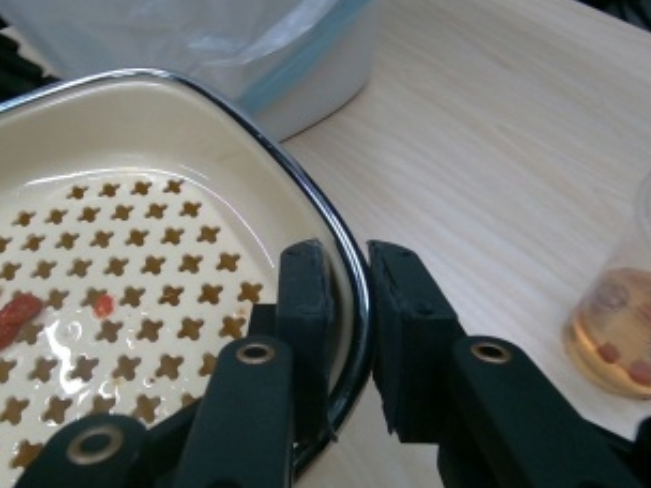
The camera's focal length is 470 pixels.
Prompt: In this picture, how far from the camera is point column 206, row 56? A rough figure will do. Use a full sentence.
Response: The camera sees point column 206, row 56 at a depth of 216 millimeters.

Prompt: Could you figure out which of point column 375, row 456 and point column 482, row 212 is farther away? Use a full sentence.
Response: Comparing point column 482, row 212 and point column 375, row 456, the more distant object is point column 482, row 212.

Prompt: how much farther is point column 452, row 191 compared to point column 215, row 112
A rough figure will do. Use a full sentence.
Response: Depth-wise, point column 452, row 191 exceeds point column 215, row 112 by 156 millimeters.

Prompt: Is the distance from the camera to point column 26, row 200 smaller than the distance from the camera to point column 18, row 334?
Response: no

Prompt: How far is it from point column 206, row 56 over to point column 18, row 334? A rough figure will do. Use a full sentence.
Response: The estimated distance from point column 18, row 334 to point column 206, row 56 is 157 millimeters.

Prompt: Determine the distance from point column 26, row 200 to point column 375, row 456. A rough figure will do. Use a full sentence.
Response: The segment joining point column 26, row 200 and point column 375, row 456 has a length of 167 millimeters.

